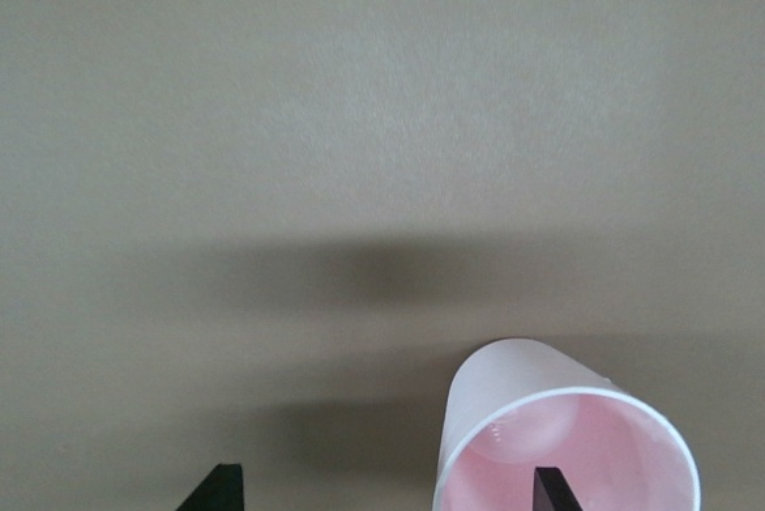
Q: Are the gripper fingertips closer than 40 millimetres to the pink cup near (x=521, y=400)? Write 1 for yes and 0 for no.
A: 0
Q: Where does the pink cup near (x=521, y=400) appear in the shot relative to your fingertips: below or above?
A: above
